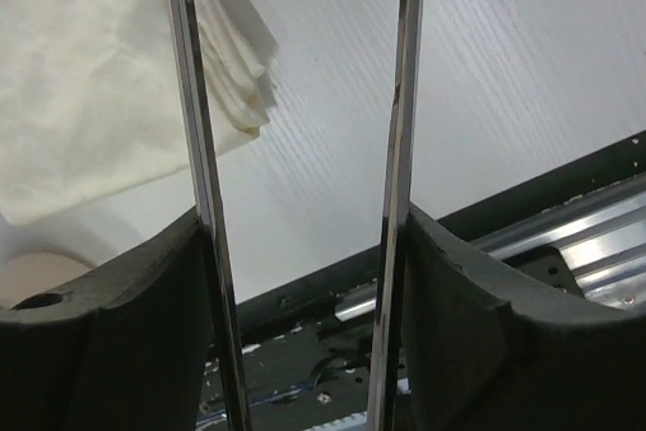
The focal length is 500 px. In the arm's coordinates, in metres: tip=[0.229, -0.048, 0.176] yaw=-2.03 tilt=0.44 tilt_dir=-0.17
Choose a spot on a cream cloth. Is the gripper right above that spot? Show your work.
Cream cloth: pixel (40, 78)
Going straight down, the gripper lands at: (343, 49)
Gap right in the image ≈ -0.190 m
Gap up in the image ≈ -0.022 m
Image right, in the arm's axes = (cos(yaw), sin(yaw)) = (cos(-2.03), sin(-2.03)) = (-0.443, -0.896)
Image up, in the arm's axes = (-sin(yaw), cos(yaw)) = (0.896, -0.443)
Move = gap right * image right + gap up * image up = -0.190 * (-0.443, -0.896) + (-0.022) * (0.896, -0.443) = (0.064, 0.180) m
New position = tip + move = (0.229, -0.048) + (0.064, 0.180) = (0.293, 0.132) m
Distance to move = sqrt(0.064^2 + 0.180^2) = 0.191 m
Lined up (within 0.02 m)? 0.191 >= 0.02, so no
